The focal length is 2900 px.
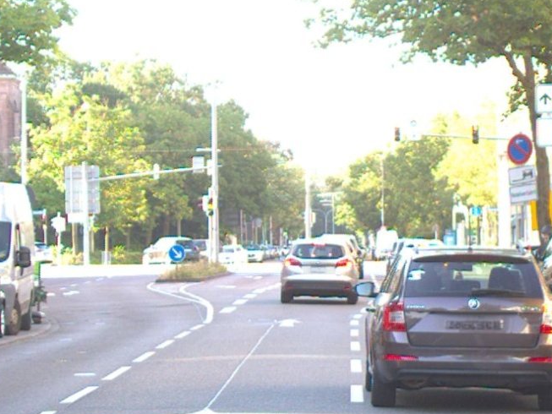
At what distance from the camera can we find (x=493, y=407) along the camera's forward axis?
1038 inches

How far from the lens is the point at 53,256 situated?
49.5 m

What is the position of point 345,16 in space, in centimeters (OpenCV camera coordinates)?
(129, -356, 5458)

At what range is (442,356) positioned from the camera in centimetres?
2464

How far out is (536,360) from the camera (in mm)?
24566

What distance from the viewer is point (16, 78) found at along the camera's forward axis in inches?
1659

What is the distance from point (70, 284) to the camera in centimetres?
5979

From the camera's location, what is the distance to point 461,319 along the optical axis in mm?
24641

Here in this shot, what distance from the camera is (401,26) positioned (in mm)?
52639

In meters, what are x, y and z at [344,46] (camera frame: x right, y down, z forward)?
(1.31, -3.09, 55.98)

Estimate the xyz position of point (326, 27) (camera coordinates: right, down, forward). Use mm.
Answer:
(959, -3361, 54728)

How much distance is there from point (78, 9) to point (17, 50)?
167 centimetres

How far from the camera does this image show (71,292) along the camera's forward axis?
5961 cm
